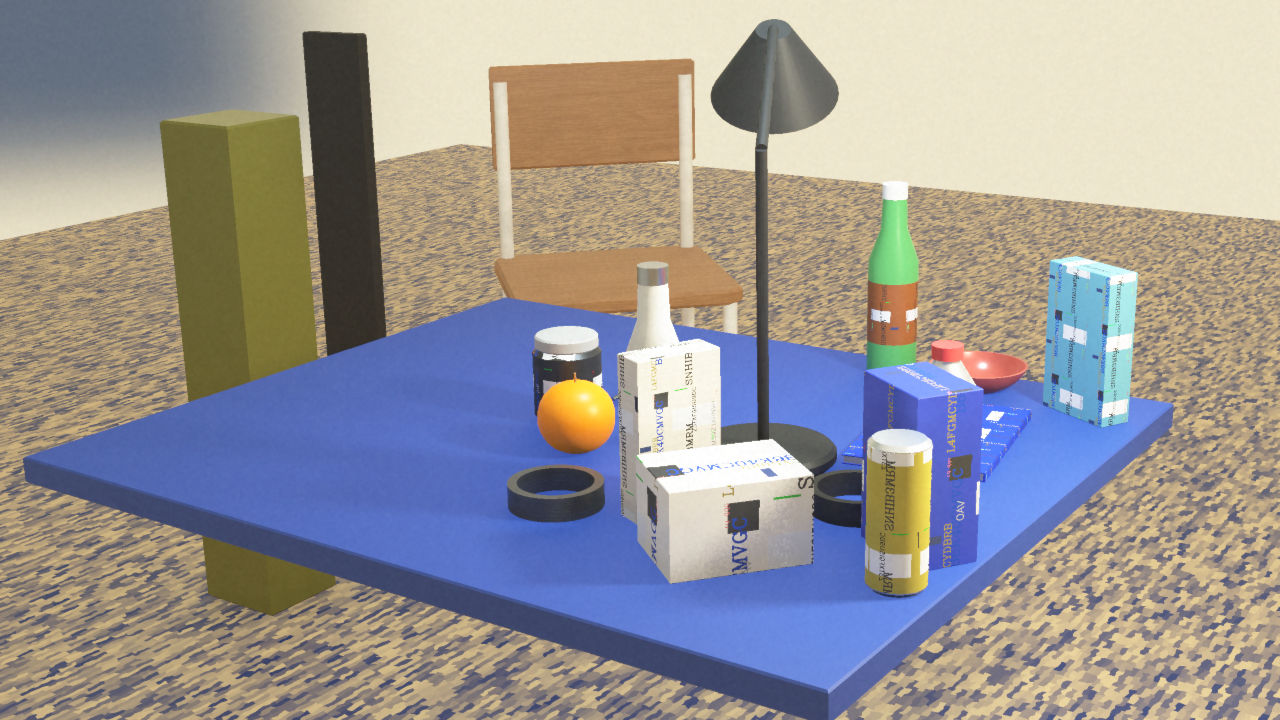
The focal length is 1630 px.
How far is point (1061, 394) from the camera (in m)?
1.82
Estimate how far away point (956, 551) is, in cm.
142.0
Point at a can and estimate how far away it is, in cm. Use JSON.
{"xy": [898, 512], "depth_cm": 133.7}
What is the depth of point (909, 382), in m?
1.41
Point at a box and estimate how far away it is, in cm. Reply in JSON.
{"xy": [1089, 340], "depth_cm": 176.6}
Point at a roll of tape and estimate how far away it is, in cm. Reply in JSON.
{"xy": [556, 504], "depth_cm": 153.4}
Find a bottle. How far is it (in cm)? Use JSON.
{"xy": [892, 285], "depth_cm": 193.2}
